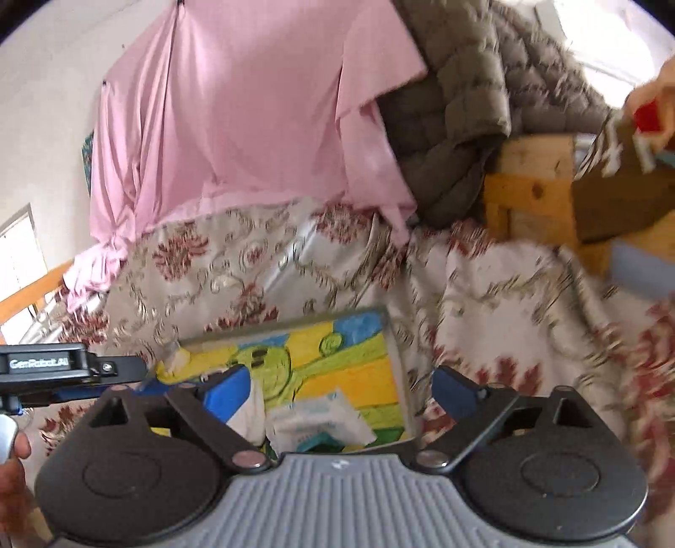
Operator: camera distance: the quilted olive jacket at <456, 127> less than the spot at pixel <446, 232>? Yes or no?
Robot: Yes
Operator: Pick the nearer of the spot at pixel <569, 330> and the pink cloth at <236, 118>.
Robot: spot at pixel <569, 330>
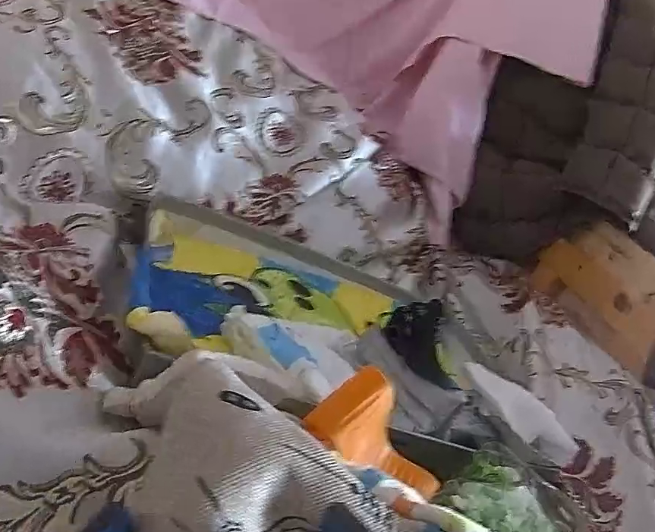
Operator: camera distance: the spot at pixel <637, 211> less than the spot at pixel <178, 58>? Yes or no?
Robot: No
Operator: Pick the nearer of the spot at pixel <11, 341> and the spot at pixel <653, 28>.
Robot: spot at pixel <11, 341>
